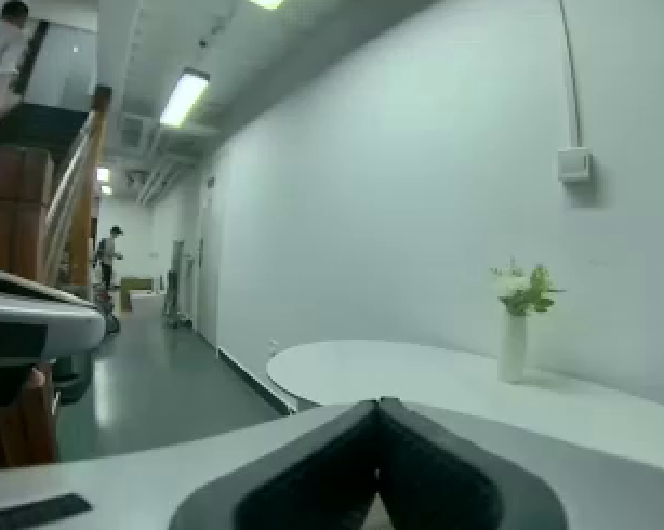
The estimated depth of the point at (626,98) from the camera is 56.3cm.
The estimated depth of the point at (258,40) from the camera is 202.0cm.
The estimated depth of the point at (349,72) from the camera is 152.1cm.
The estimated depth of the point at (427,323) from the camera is 110.8cm.
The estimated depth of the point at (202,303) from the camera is 352.9cm.
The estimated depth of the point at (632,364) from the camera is 57.9cm.
